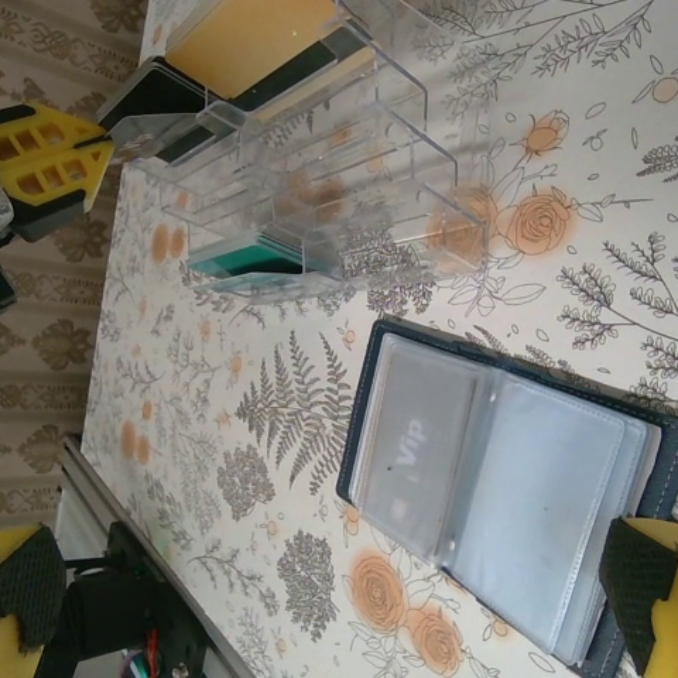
Is the dark navy wallet positioned less than 9.2 centimeters from the arm's fingertips? Write 1 for yes and 0 for no.
0
